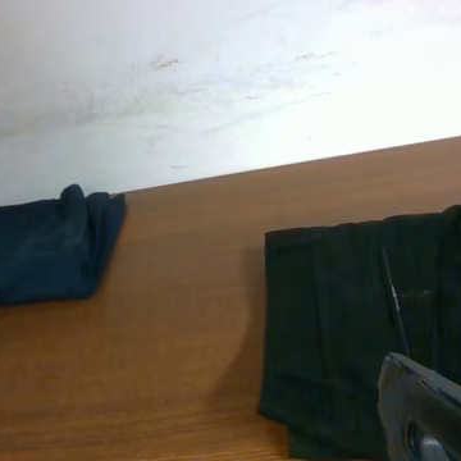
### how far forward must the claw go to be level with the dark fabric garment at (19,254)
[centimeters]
33.9

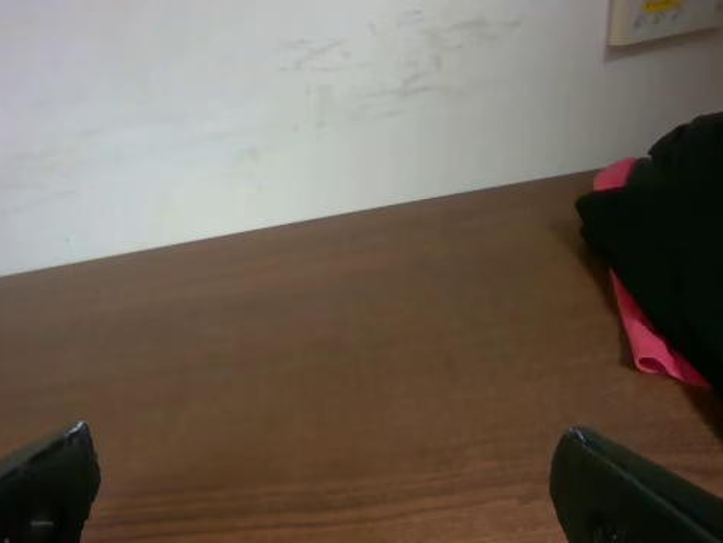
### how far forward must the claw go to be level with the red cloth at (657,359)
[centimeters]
18.7

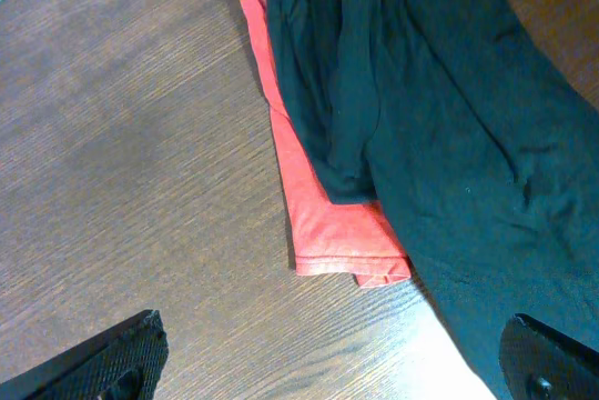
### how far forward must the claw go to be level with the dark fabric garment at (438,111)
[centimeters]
22.1

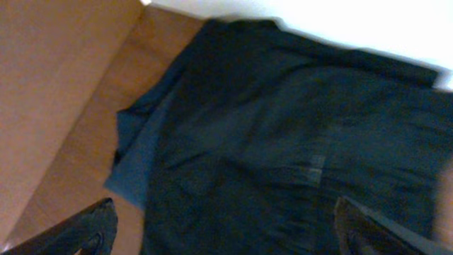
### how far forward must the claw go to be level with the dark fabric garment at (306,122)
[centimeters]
16.1

